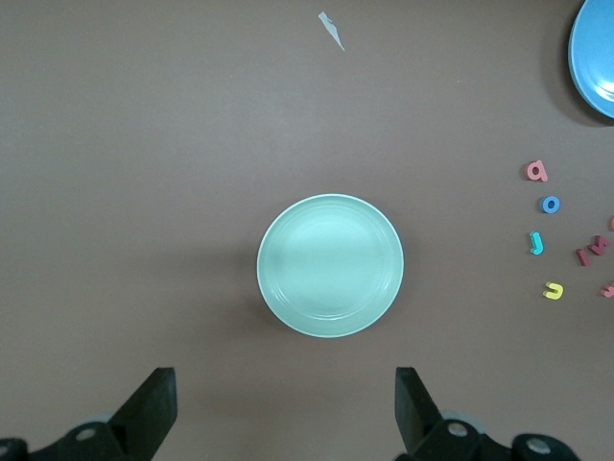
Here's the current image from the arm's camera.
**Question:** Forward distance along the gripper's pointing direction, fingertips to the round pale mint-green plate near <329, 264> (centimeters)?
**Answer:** The round pale mint-green plate near <329, 264>: 35 cm.

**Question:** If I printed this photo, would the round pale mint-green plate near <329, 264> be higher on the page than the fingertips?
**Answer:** Yes.

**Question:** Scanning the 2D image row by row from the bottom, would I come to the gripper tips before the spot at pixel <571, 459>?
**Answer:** No.

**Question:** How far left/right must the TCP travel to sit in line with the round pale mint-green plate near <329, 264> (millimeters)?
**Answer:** About 37 mm right.

